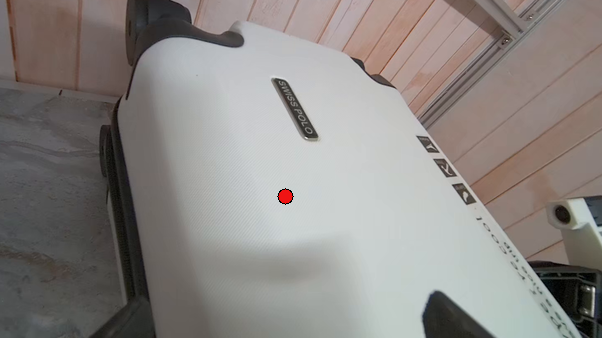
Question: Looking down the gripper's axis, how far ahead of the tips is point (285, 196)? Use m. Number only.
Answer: 0.067

